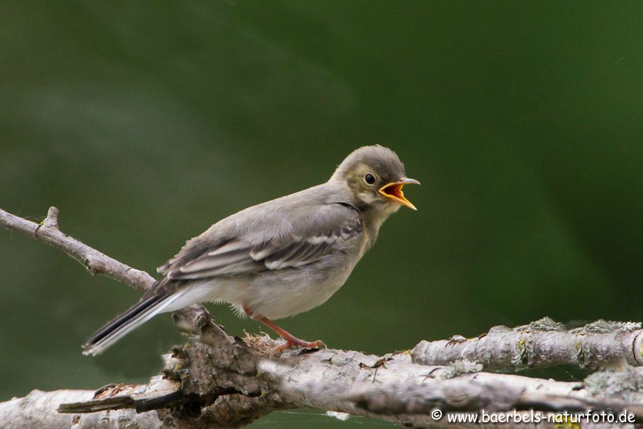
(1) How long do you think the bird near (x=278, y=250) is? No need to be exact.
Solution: 138 mm
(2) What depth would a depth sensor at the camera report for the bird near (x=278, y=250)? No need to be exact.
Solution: 358 mm
